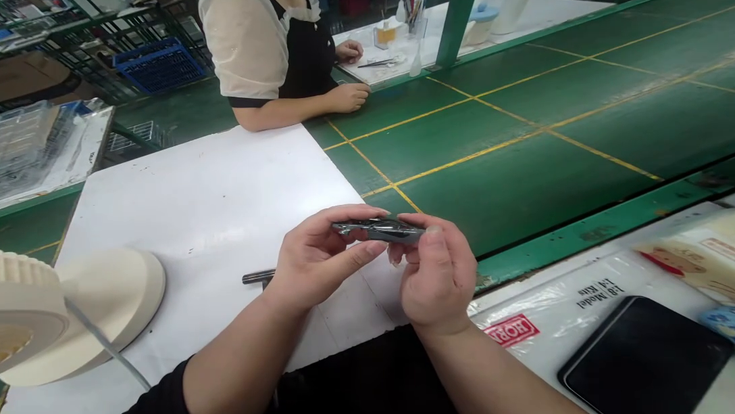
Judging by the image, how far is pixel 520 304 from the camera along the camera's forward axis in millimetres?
297

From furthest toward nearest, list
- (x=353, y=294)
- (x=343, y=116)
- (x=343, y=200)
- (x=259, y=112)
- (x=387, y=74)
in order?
(x=387, y=74) → (x=343, y=116) → (x=259, y=112) → (x=343, y=200) → (x=353, y=294)

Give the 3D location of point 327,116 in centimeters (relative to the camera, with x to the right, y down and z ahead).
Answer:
(-11.0, -32.3, 55.5)

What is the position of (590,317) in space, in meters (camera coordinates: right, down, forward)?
(0.252, 0.167, 0.284)

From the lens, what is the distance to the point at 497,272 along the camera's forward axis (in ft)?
1.057

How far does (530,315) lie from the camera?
0.287 metres

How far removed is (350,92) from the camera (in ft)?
1.646

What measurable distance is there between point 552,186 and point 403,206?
0.244 m

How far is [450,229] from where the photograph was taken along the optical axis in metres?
0.219

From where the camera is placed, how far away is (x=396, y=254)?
25.2 cm

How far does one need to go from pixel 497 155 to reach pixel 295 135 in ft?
1.441

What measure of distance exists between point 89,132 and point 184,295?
96.1 cm

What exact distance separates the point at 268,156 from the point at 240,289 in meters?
0.353

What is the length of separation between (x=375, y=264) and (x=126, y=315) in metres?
0.350

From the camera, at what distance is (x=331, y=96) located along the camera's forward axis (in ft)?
1.622

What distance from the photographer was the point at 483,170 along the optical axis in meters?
0.418

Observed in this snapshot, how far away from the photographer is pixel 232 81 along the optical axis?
1.301 ft

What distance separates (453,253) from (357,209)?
10.2 cm

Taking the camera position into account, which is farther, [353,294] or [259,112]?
[259,112]

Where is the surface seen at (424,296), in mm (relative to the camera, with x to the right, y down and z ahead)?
(47, 101, 193)

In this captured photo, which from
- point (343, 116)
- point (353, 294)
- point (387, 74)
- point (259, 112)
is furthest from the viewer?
point (387, 74)

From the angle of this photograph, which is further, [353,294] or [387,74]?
[387,74]
